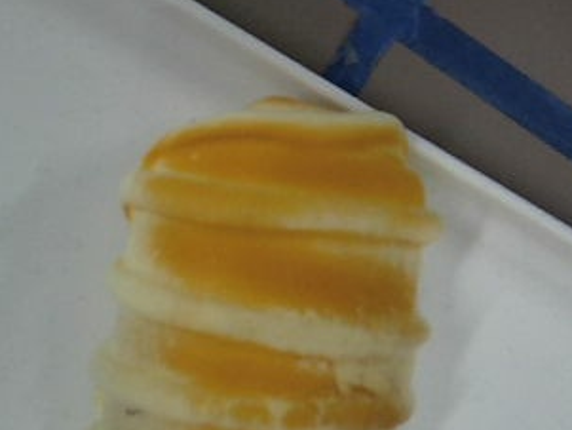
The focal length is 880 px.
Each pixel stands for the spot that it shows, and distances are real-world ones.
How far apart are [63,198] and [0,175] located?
15mm

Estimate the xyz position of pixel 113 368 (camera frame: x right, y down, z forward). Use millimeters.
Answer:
(-34, 31, 174)

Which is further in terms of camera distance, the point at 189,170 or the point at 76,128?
the point at 76,128

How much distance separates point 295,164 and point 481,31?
6.4 centimetres

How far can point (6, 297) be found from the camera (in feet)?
0.650

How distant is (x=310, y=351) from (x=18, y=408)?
7.8 centimetres

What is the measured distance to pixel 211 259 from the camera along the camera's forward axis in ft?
0.542

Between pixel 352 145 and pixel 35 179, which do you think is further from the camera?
pixel 35 179

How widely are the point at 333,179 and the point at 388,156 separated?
0.046 feet

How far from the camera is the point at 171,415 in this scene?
0.165 m

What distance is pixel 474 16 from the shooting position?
8.06 inches

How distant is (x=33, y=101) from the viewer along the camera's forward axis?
0.194m

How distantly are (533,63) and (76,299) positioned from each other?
0.117 meters

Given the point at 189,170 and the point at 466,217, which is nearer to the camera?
the point at 189,170

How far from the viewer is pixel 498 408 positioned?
21.3 cm

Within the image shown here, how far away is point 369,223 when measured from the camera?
17.1cm

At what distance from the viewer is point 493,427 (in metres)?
0.213

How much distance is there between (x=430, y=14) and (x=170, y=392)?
0.337 feet

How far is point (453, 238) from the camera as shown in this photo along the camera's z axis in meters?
0.208

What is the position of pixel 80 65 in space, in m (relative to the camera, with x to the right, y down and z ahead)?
(-0.046, -0.033, 0.195)

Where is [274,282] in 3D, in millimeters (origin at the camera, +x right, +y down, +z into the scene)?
(-2, 13, 165)
